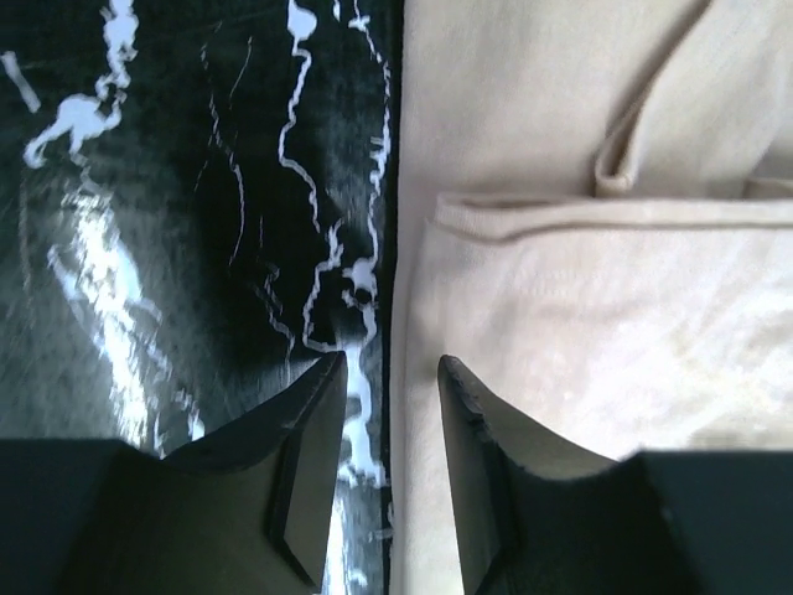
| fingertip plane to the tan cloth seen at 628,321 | 15 millimeters |
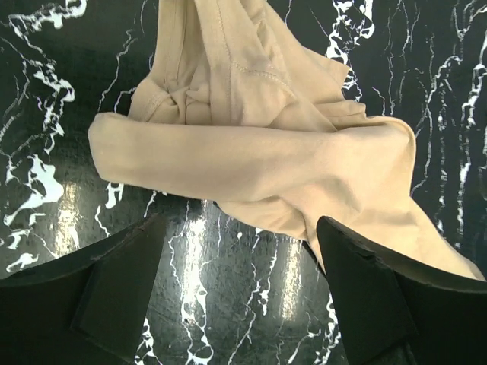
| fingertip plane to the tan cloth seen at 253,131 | 80 millimeters |
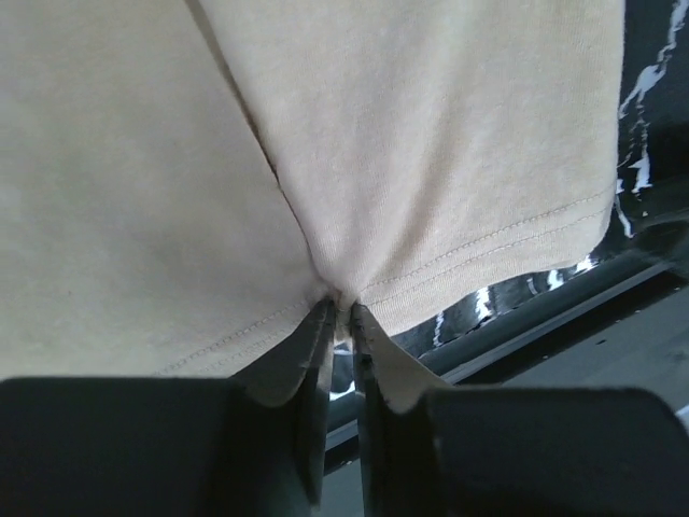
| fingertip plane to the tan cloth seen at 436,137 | 34 millimeters |
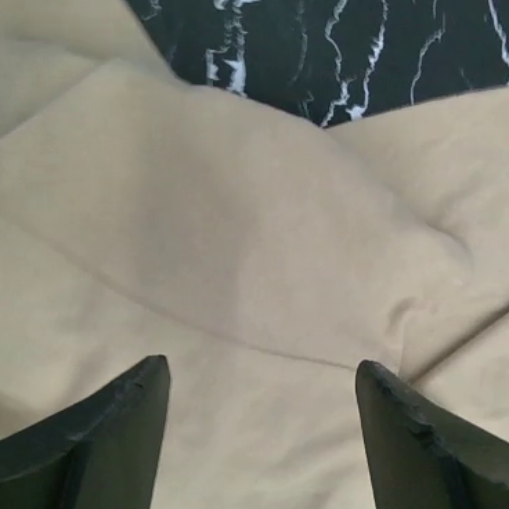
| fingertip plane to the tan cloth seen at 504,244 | 150 millimeters |
